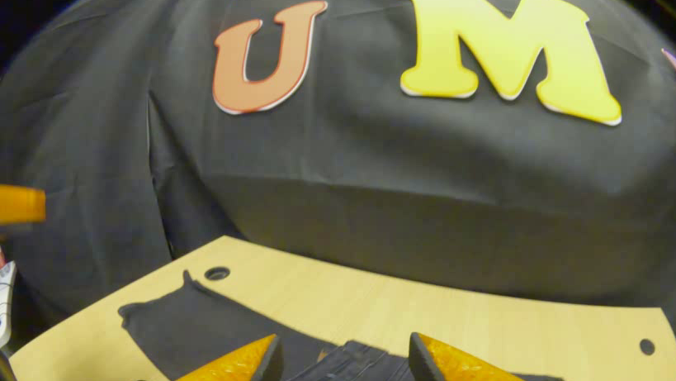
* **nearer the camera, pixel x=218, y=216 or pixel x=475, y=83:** pixel x=475, y=83
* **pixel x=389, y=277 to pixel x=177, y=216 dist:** 67.7 centimeters
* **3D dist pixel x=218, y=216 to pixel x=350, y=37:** 56.8 centimeters
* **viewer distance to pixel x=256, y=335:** 30.5 centimeters
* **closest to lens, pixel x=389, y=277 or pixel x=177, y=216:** pixel x=389, y=277
